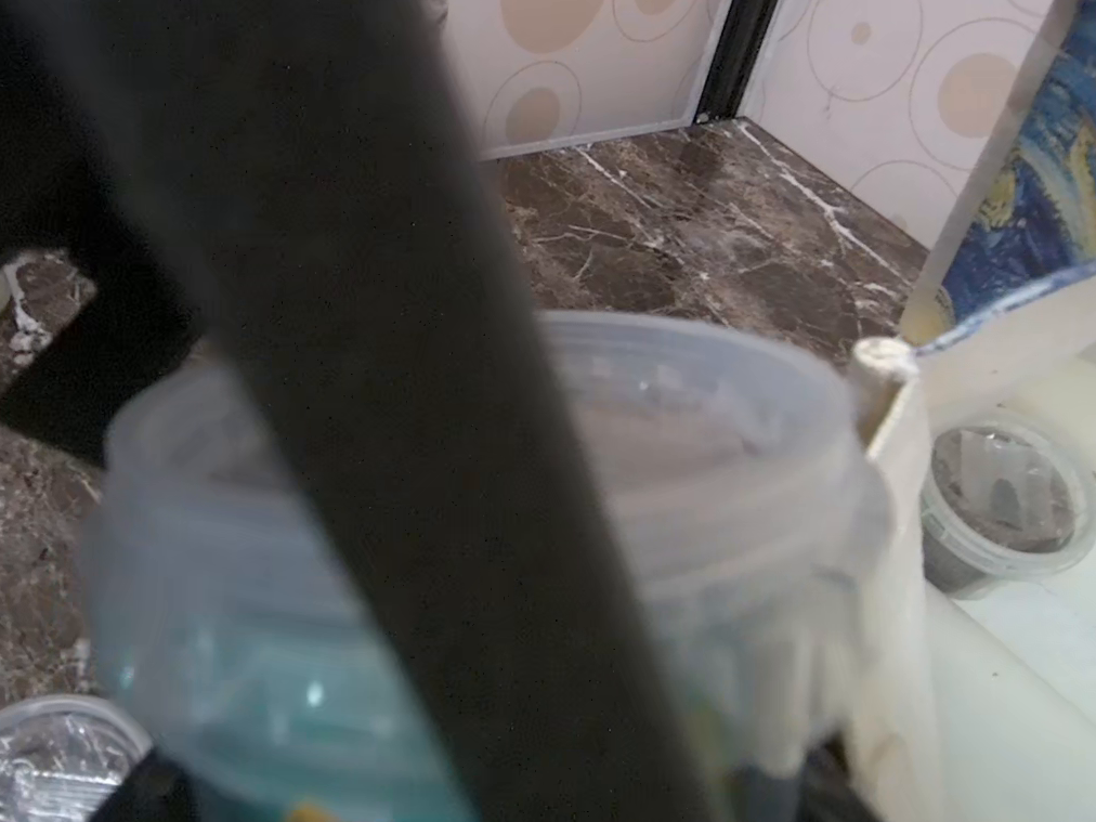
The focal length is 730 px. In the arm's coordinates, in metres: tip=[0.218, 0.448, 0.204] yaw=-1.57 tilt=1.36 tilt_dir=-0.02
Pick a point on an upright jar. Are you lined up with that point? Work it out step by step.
Upright jar: at (1009, 508)
Spot straight below the gripper: below the picture
Error right in the picture: about 0.241 m
Error up in the picture: about 0.153 m
Picture right, in the arm's axes = (cos(yaw), sin(yaw)) = (cos(-1.57), sin(-1.57)) = (0.001, -1.000)
Picture up, in the arm's axes = (-sin(yaw), cos(yaw)) = (1.000, 0.001)
Move = error right * picture right + error up * picture up = 0.241 * (0.001, -1.000) + 0.153 * (1.000, 0.001) = (0.153, -0.241) m
New position = tip + move = (0.218, 0.448) + (0.153, -0.241) = (0.371, 0.207) m
Length of the move = sqrt(0.153^2 + (-0.241)^2) = 0.285 m
Lined up (within 0.02 m)? 0.285 >= 0.02, so no
